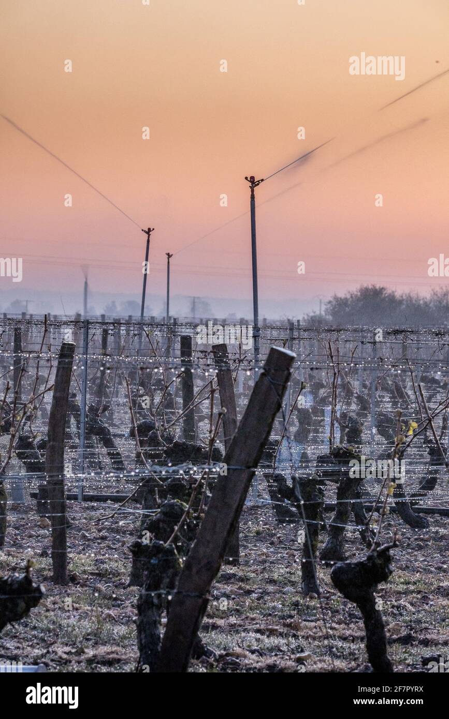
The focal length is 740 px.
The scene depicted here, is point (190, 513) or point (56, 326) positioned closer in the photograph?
point (190, 513)

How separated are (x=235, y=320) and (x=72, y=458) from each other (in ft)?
148

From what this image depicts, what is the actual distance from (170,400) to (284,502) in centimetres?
758

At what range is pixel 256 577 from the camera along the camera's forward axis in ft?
22.9

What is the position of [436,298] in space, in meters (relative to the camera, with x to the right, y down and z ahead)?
(22.87, -6.63, 79.69)

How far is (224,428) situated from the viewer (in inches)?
297

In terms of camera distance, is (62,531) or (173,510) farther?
(62,531)

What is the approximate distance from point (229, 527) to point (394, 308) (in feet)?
241

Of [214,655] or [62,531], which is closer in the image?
[214,655]

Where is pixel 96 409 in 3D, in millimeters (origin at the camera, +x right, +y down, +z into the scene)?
(-2472, 962, 14203)

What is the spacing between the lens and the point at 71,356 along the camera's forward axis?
22.0ft

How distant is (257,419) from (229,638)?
2400 mm

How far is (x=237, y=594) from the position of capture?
648cm

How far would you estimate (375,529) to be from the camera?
8281 millimetres

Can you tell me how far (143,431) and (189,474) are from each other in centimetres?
408

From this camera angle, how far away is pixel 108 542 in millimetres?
8062

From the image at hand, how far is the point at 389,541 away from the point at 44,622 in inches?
172

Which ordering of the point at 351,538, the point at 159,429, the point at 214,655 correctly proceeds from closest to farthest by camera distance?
the point at 214,655 → the point at 351,538 → the point at 159,429

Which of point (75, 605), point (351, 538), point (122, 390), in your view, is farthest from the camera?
point (122, 390)

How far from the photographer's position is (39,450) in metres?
10.6

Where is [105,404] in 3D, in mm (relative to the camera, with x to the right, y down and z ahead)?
(-2734, 1040, 16938)

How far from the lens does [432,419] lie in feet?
22.4
